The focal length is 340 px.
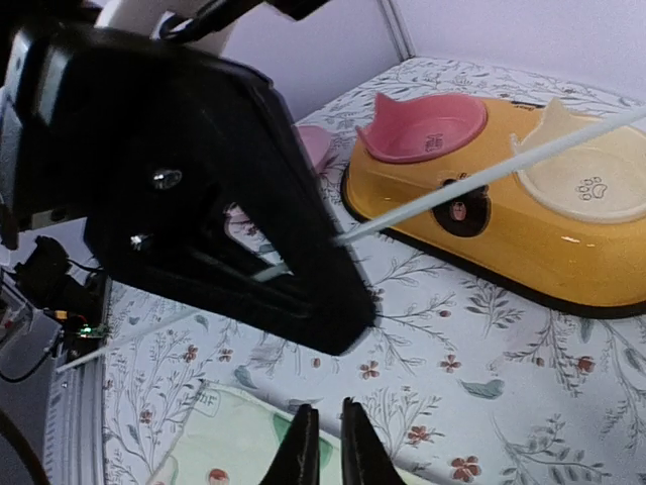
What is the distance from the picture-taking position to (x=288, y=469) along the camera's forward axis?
0.199 ft

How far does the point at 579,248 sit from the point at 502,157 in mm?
101

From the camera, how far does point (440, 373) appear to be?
198 mm

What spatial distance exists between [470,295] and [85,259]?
2.306 feet

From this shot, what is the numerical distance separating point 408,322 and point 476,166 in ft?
0.434

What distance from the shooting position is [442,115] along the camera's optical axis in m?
0.358

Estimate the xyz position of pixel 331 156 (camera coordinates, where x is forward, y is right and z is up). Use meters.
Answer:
(0.451, 0.009, 0.113)

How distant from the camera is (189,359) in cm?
29.5

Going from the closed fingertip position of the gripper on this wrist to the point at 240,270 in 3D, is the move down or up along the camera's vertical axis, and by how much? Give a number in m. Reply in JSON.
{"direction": "up", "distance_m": 0.044}

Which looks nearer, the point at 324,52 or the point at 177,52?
the point at 177,52

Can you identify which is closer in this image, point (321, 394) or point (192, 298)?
point (192, 298)

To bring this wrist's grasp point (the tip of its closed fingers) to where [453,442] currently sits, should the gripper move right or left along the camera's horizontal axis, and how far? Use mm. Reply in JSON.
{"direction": "right", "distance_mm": 72}

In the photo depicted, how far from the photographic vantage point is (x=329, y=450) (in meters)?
0.176

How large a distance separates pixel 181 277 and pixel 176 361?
0.852ft

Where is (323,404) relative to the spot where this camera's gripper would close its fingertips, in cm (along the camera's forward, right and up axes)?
(12.2, -0.2, -5.8)

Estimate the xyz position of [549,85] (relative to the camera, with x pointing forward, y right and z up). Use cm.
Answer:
(36.8, 30.6, 21.1)

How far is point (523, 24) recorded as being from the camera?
388mm

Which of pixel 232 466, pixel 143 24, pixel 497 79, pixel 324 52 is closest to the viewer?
pixel 143 24

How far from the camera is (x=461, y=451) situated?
158mm

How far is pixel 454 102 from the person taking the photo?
1.102ft

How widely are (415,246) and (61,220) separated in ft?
0.828

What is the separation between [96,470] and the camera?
9.20 inches

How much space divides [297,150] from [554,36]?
50.1 centimetres

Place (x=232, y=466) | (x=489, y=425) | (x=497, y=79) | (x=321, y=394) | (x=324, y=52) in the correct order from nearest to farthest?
1. (x=489, y=425)
2. (x=232, y=466)
3. (x=321, y=394)
4. (x=497, y=79)
5. (x=324, y=52)

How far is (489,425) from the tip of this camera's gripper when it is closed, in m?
0.126

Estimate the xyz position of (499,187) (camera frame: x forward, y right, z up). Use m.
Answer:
(0.225, 0.125, 0.038)
